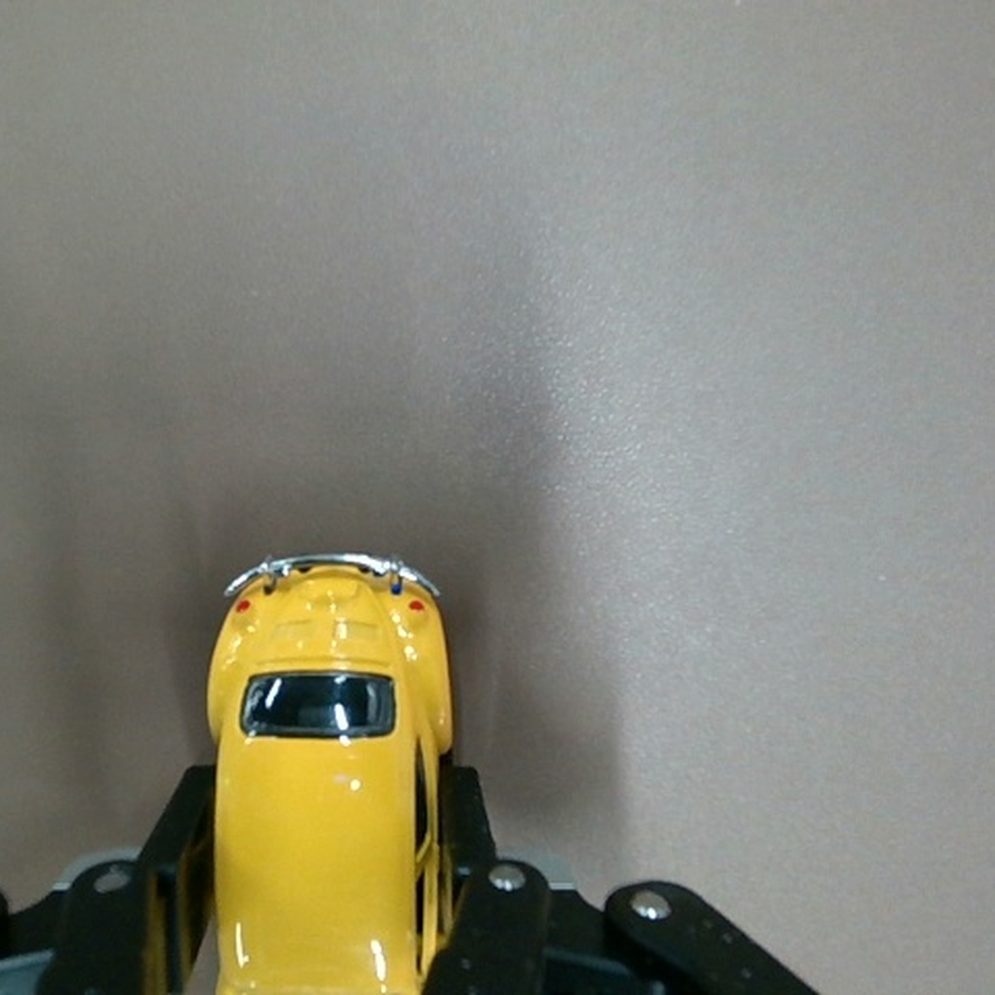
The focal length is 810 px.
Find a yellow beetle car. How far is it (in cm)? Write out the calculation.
Location: (328, 689)
Edges: (218, 774), (436, 774)
Apparent span = 436 - 218 = 218 px
Physical span: about 3.8 cm
Depth = focal length * physical span / apparent span = 810 * 3.8 / 218 = 14.1 cm
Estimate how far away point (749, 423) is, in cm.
15.3
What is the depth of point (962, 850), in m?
0.154
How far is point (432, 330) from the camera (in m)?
0.157
